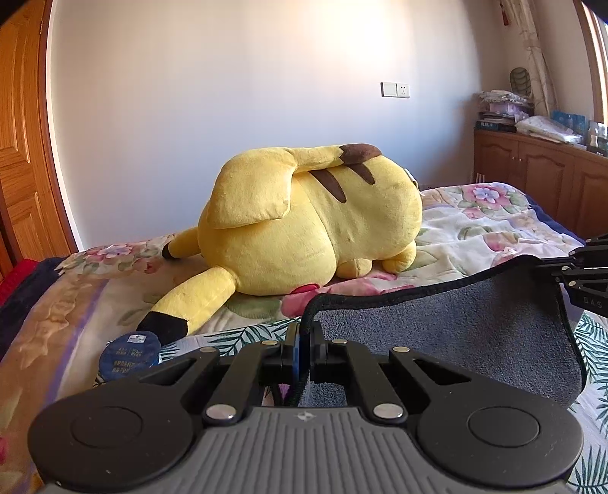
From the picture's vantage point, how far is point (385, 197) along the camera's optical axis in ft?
1.405

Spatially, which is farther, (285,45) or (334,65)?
(334,65)

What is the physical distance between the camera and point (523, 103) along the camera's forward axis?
3.530 feet

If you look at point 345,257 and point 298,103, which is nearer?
point 345,257

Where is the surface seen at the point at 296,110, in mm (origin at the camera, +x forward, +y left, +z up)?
(1244, 53, 749)

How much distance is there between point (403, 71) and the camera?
1213 millimetres

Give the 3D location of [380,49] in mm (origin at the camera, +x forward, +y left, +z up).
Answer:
(1146, -387, 1129)

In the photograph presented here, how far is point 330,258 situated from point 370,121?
119.4cm

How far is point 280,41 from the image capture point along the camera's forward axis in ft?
3.478

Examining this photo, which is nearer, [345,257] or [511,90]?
[345,257]

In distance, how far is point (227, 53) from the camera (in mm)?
1040

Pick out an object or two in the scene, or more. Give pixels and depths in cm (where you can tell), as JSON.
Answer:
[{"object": "blue cylinder", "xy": [131, 353], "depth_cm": 21.4}, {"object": "grey towel", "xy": [448, 326]}, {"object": "floral bedspread", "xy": [475, 235], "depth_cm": 56.8}, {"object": "big yellow plush toy", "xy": [304, 228], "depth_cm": 40.7}, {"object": "wooden cabinet", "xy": [543, 178], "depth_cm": 99.6}]

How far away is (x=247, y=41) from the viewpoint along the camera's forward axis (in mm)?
1031

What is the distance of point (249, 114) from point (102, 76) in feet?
2.817

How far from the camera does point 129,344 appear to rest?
0.736 feet

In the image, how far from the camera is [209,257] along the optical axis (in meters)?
0.397

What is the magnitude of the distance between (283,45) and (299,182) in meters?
1.147

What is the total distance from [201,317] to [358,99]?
135.4 centimetres
